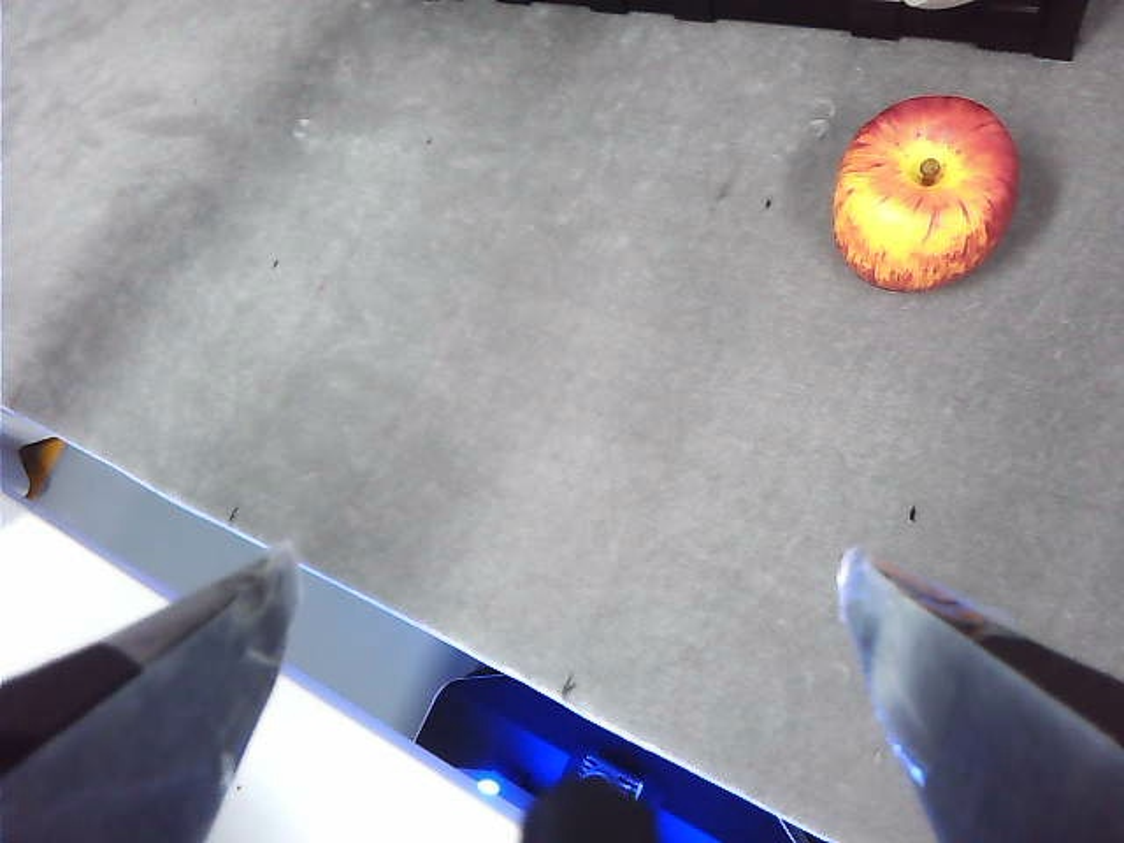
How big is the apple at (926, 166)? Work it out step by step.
Actual size: about 7.4 cm
Opposite edges: (926, 97), (926, 288)
Apparent size = 288 - 97 = 191 px
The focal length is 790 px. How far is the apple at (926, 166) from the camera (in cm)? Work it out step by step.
Depth = focal length * actual size / apparent size = 790 * 7.4 / 191 = 30.6 cm
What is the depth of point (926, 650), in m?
0.11
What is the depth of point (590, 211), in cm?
42.7
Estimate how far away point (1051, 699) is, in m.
0.09
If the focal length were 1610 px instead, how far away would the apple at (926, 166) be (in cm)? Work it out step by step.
Depth = focal length * actual size / apparent size = 1610 * 7.4 / 191 = 62.4 cm
